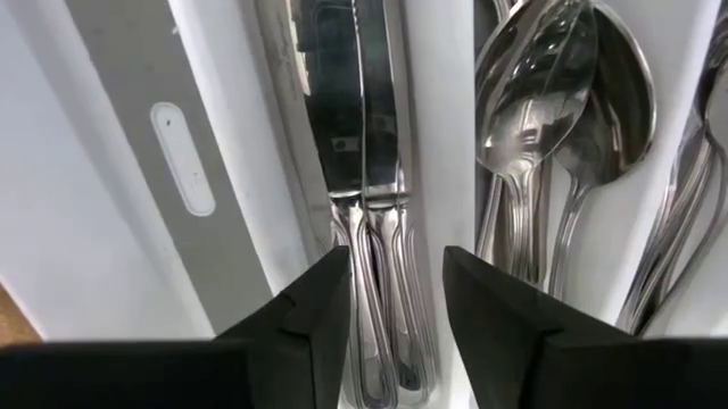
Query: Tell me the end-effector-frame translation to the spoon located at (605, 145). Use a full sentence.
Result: The fingertips will meet the spoon located at (605, 145) after a gripper-frame move of 6.0 cm right, 3.4 cm up and 1.2 cm forward.
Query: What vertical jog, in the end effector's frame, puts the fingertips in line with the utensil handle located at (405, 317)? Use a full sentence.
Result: The up/down move of the end effector in its own frame that lines it up with the utensil handle located at (405, 317) is 3.9 cm down.
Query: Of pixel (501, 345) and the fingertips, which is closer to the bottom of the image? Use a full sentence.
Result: Pixel (501, 345) is closer to the bottom edge than the fingertips.
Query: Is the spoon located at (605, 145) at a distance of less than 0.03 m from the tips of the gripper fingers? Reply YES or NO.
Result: NO
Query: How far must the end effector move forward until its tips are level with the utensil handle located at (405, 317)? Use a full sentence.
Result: The gripper's remaining advance to be level with the utensil handle located at (405, 317) is 3.0 cm.
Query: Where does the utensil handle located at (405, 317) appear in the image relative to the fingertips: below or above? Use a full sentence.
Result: The utensil handle located at (405, 317) appears below the fingertips in the image.
